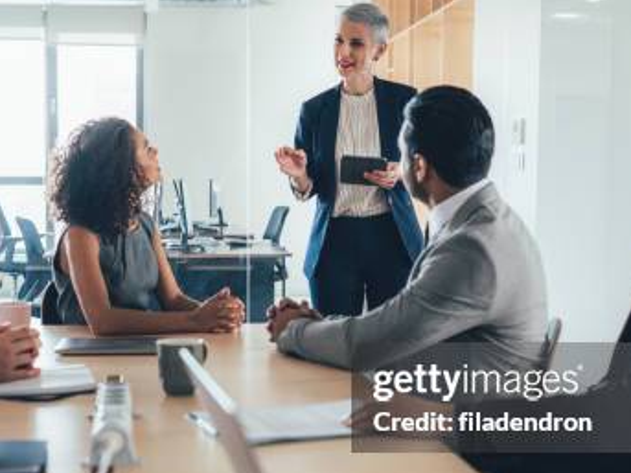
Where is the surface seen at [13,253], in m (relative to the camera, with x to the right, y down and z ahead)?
(-2.21, 0.12, 6.94)

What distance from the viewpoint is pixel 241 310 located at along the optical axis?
9.21 ft

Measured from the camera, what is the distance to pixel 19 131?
19.9 ft

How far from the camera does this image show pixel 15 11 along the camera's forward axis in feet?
21.0

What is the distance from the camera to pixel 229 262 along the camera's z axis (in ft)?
17.7

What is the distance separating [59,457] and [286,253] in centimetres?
427

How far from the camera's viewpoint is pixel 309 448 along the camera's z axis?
5.03ft

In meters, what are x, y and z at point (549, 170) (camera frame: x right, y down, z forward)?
(1.19, -0.34, 5.04)

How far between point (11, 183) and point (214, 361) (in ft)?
14.6

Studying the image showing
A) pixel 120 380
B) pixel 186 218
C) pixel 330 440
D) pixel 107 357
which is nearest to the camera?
pixel 330 440

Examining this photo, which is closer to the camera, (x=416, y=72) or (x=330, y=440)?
(x=330, y=440)

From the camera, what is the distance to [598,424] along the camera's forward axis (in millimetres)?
1778

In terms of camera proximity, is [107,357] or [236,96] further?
[236,96]

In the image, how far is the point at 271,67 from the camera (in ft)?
21.1

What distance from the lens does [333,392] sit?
1.95 m

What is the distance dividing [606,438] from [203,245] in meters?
4.24

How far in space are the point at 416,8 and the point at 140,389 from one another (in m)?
5.56

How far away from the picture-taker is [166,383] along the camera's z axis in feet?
6.27

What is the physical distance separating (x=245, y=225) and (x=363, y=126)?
108 inches

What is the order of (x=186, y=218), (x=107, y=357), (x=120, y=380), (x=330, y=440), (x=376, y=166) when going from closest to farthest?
1. (x=330, y=440)
2. (x=120, y=380)
3. (x=107, y=357)
4. (x=376, y=166)
5. (x=186, y=218)

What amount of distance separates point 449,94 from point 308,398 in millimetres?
798

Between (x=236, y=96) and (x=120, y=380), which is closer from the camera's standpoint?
(x=120, y=380)

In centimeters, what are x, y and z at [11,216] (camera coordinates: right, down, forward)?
(-211, -14, 659)
